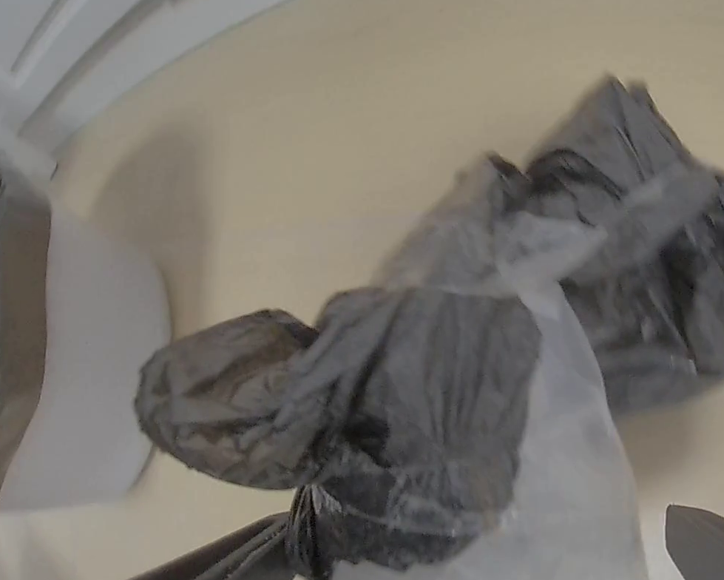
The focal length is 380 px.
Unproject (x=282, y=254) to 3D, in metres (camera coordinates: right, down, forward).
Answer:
(-0.043, -0.019, 0.214)

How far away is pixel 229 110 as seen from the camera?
0.994 feet

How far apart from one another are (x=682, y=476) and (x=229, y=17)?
1.699 feet

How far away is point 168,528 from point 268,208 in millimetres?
198

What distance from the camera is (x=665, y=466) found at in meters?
0.091

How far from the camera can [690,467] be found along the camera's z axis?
8.7cm

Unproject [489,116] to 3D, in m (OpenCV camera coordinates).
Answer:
(0.058, -0.087, 0.175)

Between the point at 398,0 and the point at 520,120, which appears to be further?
the point at 398,0

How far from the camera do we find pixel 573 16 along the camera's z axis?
0.172 m

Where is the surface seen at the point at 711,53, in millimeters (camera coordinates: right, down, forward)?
(165, -129, 125)

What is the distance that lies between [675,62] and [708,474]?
0.192 m

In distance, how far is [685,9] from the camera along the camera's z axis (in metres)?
0.139

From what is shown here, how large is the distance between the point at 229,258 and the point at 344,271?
0.090m

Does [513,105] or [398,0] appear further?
[398,0]

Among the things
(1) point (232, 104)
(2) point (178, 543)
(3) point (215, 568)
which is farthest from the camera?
(1) point (232, 104)

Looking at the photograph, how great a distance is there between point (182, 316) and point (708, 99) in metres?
0.317

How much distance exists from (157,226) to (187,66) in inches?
8.50

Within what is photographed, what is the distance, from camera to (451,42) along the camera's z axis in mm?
207

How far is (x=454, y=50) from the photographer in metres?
0.204

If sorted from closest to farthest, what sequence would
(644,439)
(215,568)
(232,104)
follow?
(215,568) < (644,439) < (232,104)

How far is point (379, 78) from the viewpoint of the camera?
0.739 feet

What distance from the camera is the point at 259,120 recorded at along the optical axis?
27.4cm
